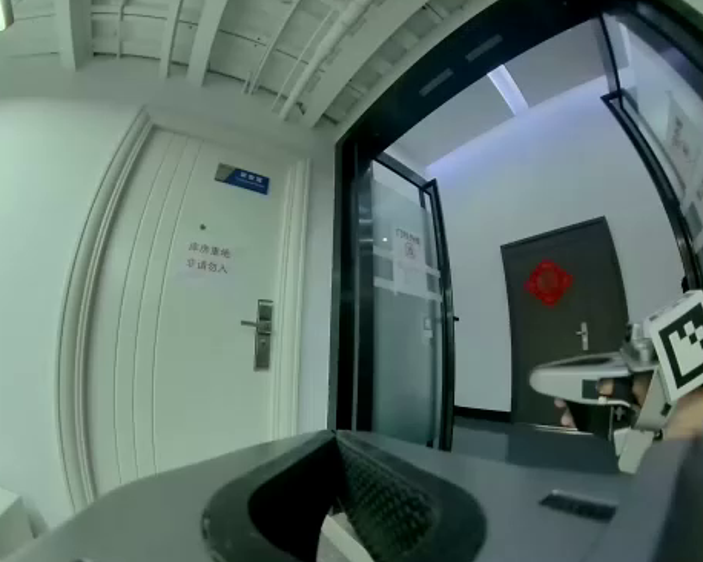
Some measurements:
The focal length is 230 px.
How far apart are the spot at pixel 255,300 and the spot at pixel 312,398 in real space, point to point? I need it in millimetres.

576 mm

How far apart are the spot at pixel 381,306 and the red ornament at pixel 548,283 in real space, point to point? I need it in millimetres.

3172 mm

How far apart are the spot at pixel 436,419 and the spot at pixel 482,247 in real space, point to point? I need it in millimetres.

3365 mm

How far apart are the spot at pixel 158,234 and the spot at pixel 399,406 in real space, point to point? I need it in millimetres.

1536 mm

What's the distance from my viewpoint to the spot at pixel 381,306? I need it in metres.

1.296 m

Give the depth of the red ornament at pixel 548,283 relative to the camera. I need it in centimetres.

288.9 cm

